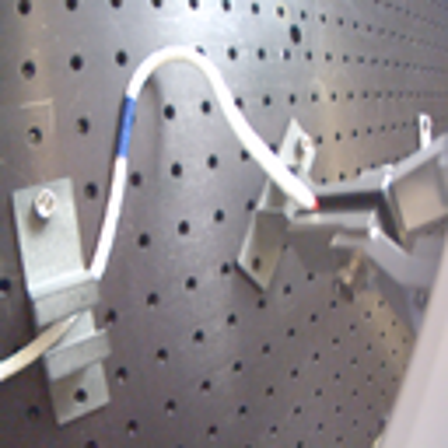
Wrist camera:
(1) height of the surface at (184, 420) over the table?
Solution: Its height is 0.0 inches.
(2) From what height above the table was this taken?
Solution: It's 7.3 inches up.
